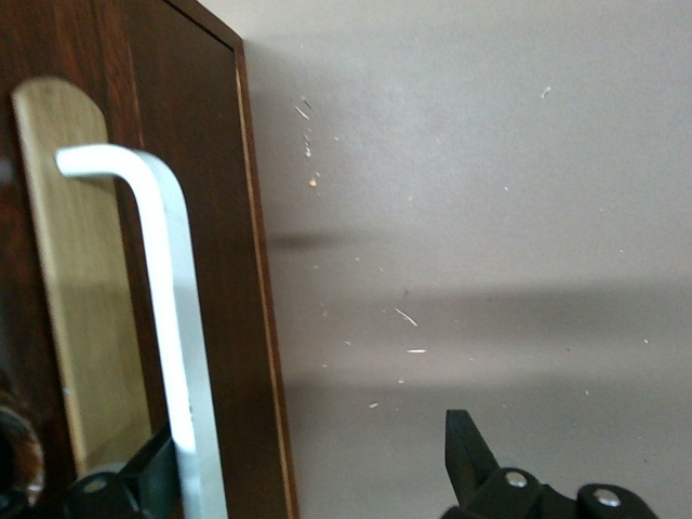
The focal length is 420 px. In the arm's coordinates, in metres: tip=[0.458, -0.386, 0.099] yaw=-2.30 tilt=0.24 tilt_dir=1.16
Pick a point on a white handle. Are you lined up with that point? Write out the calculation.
White handle: at (152, 181)
Going straight down, the gripper lands at: (372, 334)
Gap right in the picture ≈ -0.038 m
Gap up in the picture ≈ 0.093 m
Picture right, in the arm's axes = (cos(yaw), sin(yaw)) = (cos(-2.30), sin(-2.30)) = (-0.666, -0.746)
Picture up, in the arm's axes = (-sin(yaw), cos(yaw)) = (0.746, -0.666)
Move = gap right × picture right + gap up × picture up = -0.038 × (-0.666, -0.746) + 0.093 × (0.746, -0.666) = (0.095, -0.034) m
Target = tip + move = (0.458, -0.386) + (0.095, -0.034) = (0.553, -0.420) m
Distance to move = √(0.095² + (-0.034)²) = 0.101 m
Lined up (within 0.02 m)? 0.101 ≥ 0.02, so no
